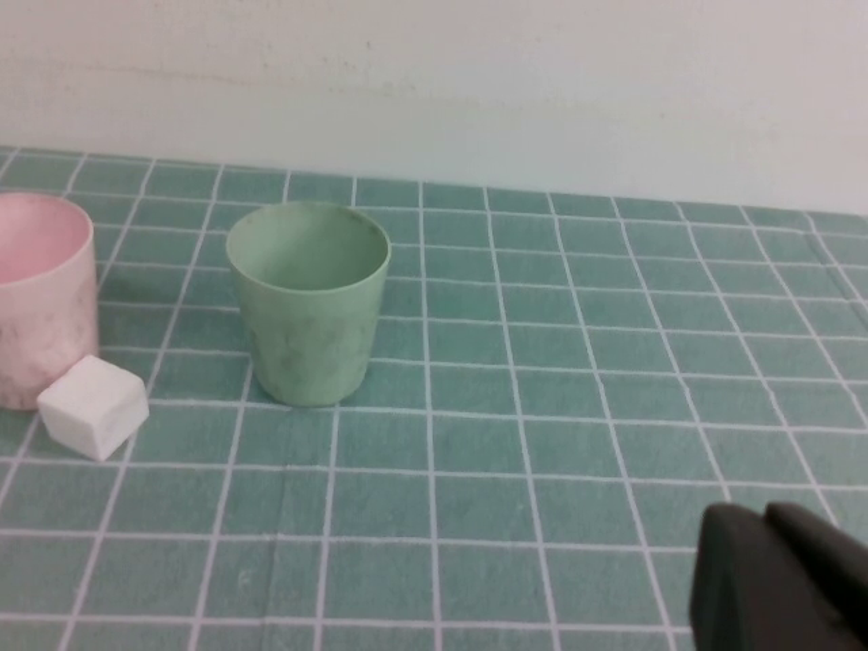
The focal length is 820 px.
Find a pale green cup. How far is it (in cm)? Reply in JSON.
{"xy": [309, 297], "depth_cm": 36.7}
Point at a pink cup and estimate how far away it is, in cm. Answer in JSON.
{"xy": [41, 301], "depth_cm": 36.8}
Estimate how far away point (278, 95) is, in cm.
59.9
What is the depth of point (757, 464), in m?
0.438
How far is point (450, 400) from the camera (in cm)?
45.3
